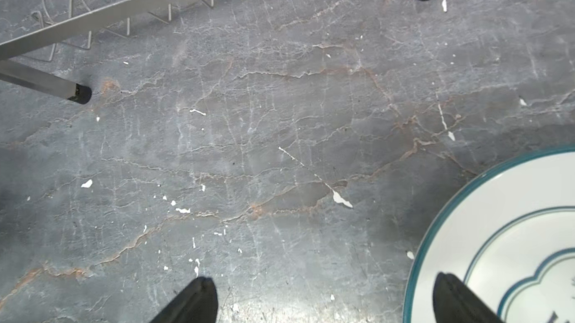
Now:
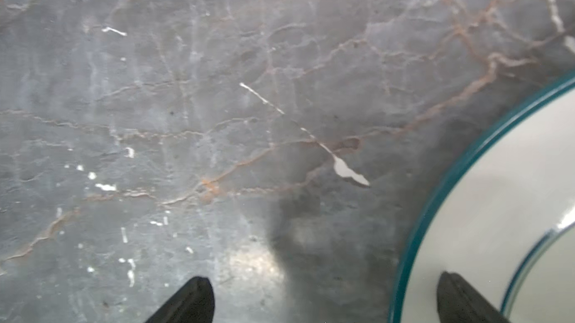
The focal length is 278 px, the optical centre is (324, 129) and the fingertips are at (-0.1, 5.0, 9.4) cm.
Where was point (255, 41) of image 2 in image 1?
[289, 124]
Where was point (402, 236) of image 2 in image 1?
[370, 236]
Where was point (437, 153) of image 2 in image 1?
[389, 189]
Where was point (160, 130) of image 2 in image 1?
[225, 174]
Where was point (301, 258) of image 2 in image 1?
[312, 252]
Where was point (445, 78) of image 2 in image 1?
[392, 149]
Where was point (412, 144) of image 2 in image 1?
[375, 184]
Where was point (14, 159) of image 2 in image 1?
[113, 192]
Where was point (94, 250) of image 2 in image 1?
[170, 254]
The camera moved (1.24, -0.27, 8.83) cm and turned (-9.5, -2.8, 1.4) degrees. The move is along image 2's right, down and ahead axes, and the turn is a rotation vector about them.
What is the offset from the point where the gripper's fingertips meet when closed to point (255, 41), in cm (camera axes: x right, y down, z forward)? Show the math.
In image 1: (289, 124)
Lens distortion: small
Corrected for the turn = (289, 124) rotated by (9.5, 2.8, -1.4) degrees = (302, 78)
Shift in x = 302 - 255 = 47 px
Pixels from centre = 302 - 324 = -22 px
Depth = (focal length · move right - pixels from centre · move ahead) / shift = (278 · 1.24 - (-22) · 8.83) / 47 = (344.72 - (-194.26)) / 47 = 538.98 / 47 = 11.5 cm
Right of the camera ≈ -2.8 cm
Down from the camera ≈ -3.4 cm
Offset = (right, down, depth) - fingertips = (-2.8, -3.4, 11.5) - (-0.1, 5.0, 9.4) = (-2.7, -8.4, 2.1) cm
Would the fingertips close on that exact spot? no
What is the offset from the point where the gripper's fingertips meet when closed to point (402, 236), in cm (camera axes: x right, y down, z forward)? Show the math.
In image 1: (370, 236)
Lens distortion: small, but non-square pixels can throw off triangulation
Depth ≈ 10.3 cm
Right of the camera ≈ 2.9 cm
Down from the camera ≈ 3.7 cm
Offset = (right, down, depth) - fingertips = (2.9, 3.7, 10.3) - (-0.1, 5.0, 9.4) = (3.0, -1.3, 0.9) cm
Would the fingertips close on that exact spot? maybe
